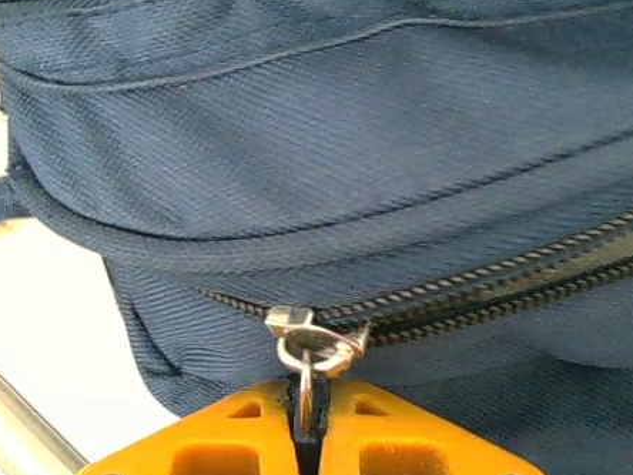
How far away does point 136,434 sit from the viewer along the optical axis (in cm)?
23.7

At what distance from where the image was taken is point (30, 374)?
25.9cm

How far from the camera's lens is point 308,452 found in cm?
7.5

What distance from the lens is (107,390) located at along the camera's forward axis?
0.244 metres

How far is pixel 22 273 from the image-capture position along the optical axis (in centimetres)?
26.5

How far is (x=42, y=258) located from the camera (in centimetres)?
26.1

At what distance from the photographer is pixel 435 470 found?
0.071 metres

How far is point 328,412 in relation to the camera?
8.0 centimetres

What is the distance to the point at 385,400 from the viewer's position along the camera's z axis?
8.4cm

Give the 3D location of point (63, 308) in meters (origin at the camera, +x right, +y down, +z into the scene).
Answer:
(-0.115, 0.032, 0.255)
